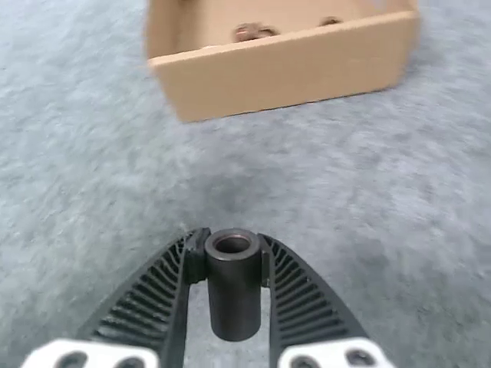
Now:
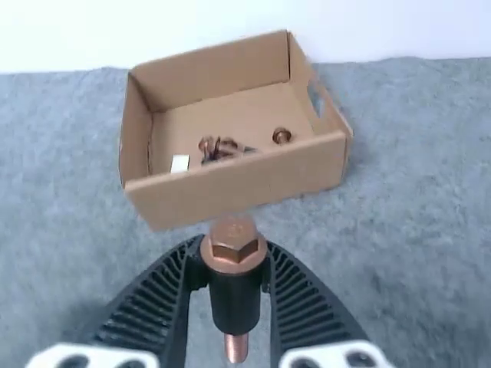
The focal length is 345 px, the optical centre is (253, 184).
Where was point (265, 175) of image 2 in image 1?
[311, 63]
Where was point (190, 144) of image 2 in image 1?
[225, 33]
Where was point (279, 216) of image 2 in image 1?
[320, 116]
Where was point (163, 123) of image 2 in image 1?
[195, 9]
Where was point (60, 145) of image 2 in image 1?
[84, 28]
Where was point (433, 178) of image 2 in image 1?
out of view
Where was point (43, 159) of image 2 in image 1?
[66, 43]
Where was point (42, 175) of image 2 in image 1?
[65, 58]
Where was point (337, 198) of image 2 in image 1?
[390, 102]
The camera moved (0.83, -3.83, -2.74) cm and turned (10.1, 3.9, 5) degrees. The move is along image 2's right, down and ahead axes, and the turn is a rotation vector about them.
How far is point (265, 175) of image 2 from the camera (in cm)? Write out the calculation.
In image 1: (311, 63)
Lens distortion: small
Without the rotation = (311, 63) rotated by (-10.1, -3.9, -5) degrees = (277, 125)
Shift in y = 125 - 175 = -50 px
Pixels from centre = 125 - 184 = -59 px
Depth = (focal length * move down - pixels from centre * move ahead) / shift = (345 * (-3.83) - (-59) * (-2.74)) / (-50) = (-1321.35 - 161.66) / (-50) = -1483.01 / (-50) = 29.7 cm
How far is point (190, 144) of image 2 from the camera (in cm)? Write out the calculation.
In image 1: (225, 33)
Lens distortion: small
Without the rotation = (225, 33) rotated by (-10.1, -3.9, -5) degrees = (194, 104)
Shift in y = 104 - 144 = -40 px
Pixels from centre = 104 - 184 = -80 px
Depth = (focal length * move down - pixels from centre * move ahead) / shift = (345 * (-3.83) - (-80) * (-2.74)) / (-40) = (-1321.35 - 219.2) / (-40) = -1540.55 / (-40) = 38.5 cm
